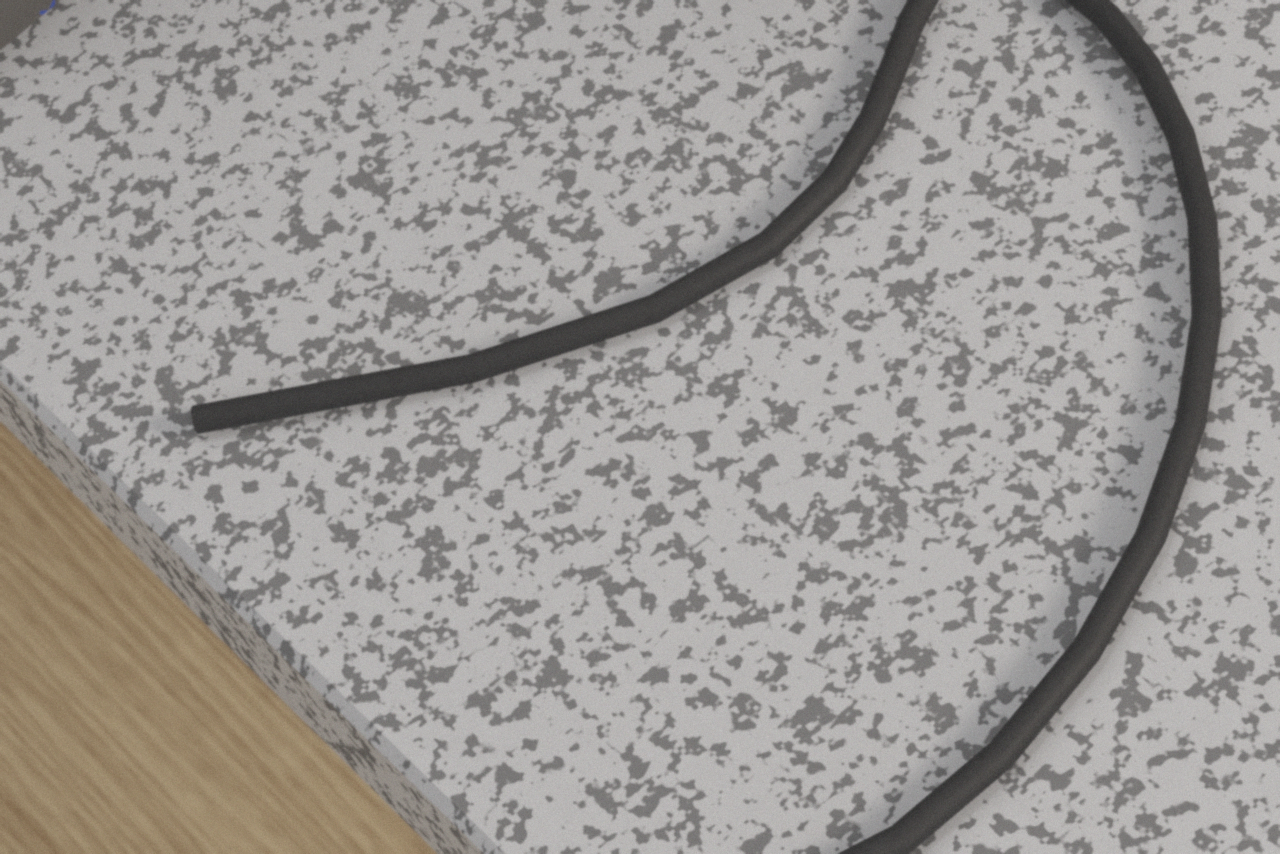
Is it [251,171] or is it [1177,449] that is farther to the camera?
[251,171]

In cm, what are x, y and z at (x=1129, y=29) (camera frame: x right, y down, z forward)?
(8.6, -7.0, 71.9)

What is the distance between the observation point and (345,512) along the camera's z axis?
27.37 inches

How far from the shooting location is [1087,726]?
0.638 metres

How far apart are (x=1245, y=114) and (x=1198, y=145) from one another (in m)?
0.013

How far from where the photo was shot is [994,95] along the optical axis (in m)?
0.722

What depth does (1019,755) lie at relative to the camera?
634 mm

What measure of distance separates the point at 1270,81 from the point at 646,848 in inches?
7.11

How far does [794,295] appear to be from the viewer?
70.4 cm

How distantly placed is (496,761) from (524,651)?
2.1 centimetres

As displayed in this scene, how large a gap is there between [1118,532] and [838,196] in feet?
0.293

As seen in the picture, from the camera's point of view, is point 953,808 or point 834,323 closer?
point 953,808

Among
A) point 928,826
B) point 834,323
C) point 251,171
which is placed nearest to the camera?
point 928,826

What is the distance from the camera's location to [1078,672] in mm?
639

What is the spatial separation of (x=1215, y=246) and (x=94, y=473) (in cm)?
19.8

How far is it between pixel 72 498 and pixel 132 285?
40.07 inches

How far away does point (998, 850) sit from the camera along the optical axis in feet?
2.058

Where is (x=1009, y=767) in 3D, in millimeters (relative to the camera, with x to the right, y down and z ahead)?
(57, 53, 633)

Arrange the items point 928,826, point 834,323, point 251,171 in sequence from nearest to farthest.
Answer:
point 928,826 → point 834,323 → point 251,171

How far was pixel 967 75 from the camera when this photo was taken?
0.727m

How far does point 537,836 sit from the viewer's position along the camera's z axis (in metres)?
0.647

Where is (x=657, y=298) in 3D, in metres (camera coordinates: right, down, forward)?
(0.003, -0.022, 0.703)

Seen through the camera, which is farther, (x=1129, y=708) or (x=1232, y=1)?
(x=1232, y=1)
